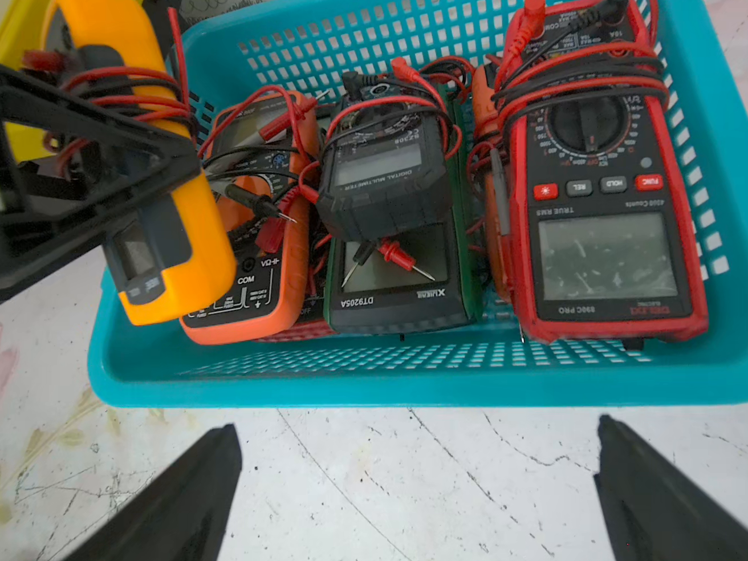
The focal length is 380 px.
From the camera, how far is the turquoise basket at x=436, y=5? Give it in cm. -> Its depth is about 27.8 cm.
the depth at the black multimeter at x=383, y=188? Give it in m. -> Looks like 0.179 m.
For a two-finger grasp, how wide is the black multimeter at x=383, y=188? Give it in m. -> That'd be about 0.064 m.
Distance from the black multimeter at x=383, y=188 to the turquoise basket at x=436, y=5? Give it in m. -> 0.169 m or so.
